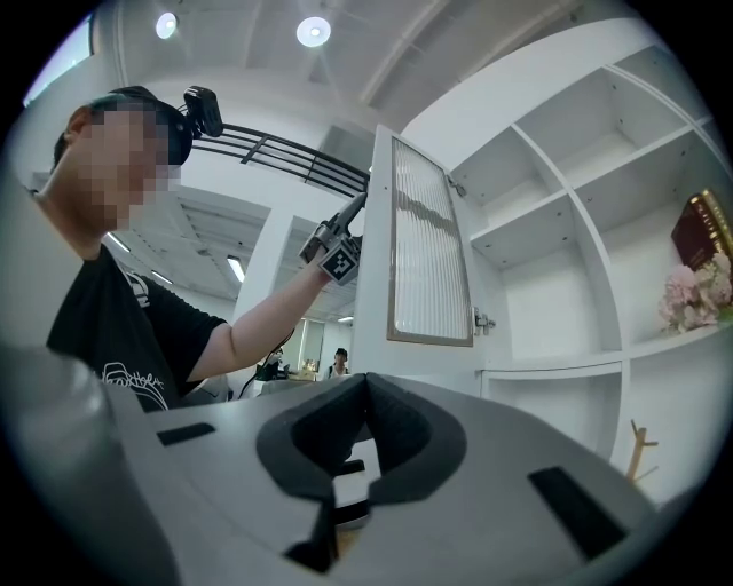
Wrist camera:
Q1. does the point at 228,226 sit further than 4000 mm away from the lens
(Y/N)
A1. N

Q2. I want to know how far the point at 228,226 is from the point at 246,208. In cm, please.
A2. 114.4 cm

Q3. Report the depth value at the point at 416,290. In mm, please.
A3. 264 mm

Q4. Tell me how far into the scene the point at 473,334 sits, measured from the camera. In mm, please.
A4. 305 mm

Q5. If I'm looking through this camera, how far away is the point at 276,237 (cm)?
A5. 128.6 cm

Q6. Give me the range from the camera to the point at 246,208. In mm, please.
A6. 1343 mm

